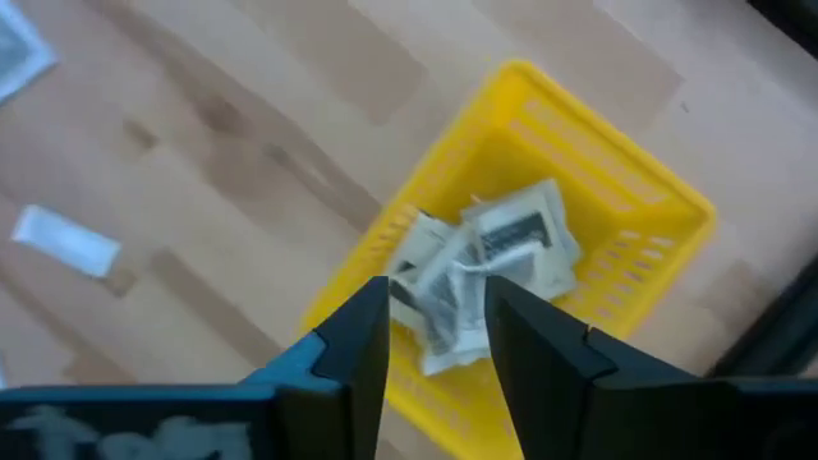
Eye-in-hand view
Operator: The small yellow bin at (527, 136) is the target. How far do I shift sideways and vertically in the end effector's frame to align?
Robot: Right by 0.052 meters, up by 0.024 meters.
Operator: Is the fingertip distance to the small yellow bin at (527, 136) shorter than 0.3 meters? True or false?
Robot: True.
